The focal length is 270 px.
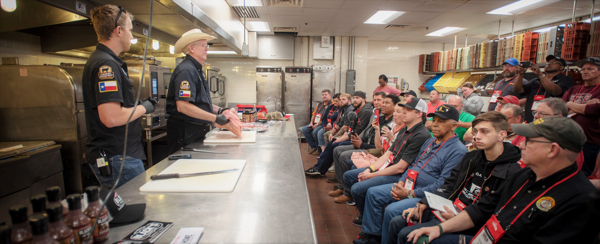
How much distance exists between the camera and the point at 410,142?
2.64 m

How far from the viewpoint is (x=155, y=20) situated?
8.38ft

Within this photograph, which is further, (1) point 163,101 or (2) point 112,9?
(1) point 163,101

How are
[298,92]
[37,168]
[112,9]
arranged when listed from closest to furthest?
1. [112,9]
2. [37,168]
3. [298,92]

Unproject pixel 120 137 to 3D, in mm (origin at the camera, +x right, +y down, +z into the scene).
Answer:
(-1066, 90, 1637)

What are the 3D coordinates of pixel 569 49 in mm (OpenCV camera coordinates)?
(4022, -1089, 4098)

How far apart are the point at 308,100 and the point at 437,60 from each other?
4.07m

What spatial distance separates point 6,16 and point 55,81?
2.28 ft

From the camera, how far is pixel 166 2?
194cm

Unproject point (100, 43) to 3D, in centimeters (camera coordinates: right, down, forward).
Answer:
(-119, -47, 164)

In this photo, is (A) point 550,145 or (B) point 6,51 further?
(B) point 6,51

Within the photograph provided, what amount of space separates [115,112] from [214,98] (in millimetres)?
5849

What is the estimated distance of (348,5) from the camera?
5.31 m

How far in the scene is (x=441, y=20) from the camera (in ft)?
20.4

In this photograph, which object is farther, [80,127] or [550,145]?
[80,127]

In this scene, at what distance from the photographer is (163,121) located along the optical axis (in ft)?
14.6

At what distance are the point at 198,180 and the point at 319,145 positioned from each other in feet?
15.3

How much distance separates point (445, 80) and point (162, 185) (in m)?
8.36

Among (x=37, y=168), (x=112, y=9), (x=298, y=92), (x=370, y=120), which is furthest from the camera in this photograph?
(x=298, y=92)

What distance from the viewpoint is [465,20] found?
6.19 metres

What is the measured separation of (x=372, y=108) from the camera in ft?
15.9

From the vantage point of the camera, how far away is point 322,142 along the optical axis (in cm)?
584

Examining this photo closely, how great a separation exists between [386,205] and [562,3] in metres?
5.28
